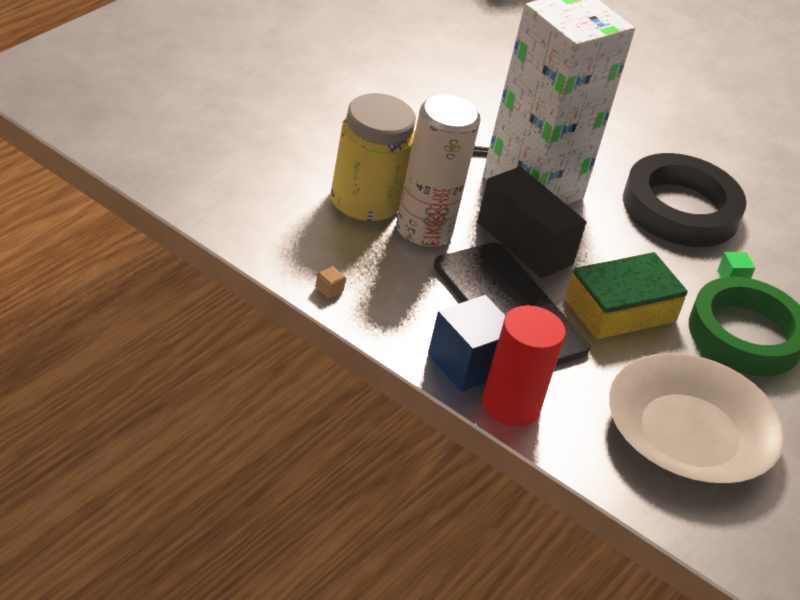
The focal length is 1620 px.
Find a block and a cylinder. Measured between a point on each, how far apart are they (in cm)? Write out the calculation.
Block: pixel (736, 265), depth ≈ 146.7 cm
Cylinder: pixel (523, 365), depth ≈ 125.2 cm
Difference in the image plane ≈ 22.5 cm
Depth difference = 146.7 - 125.2 = 21.5 cm
Distance = sqrt(difference in the image plane^2 + depth difference^2) = sqrt(22.5^2 + 21.5^2) = 31.1 cm
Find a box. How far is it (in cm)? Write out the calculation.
Position in the image: (531, 221)
Edge pixels: (486, 184), (574, 258)
Span in the image = sqrt((574 - 486)^2 + (258 - 184)^2) = 115 px
True span ≈ 10.3 cm
Distance from the camera = focal length * true span / span in the image = 1620 * 10.3 / 115 = 145.1 cm
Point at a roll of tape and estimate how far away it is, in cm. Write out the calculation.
Position in the image: (678, 220)
Edge pixels: (627, 182), (741, 218)
Span in the image = sqrt((741 - 627)^2 + (218 - 182)^2) = 120 px
True span ≈ 11.2 cm
Distance from the camera = focal length * true span / span in the image = 1620 * 11.2 / 120 = 151.2 cm
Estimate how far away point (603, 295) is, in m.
1.380
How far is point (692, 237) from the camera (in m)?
1.508
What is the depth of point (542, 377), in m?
1.263
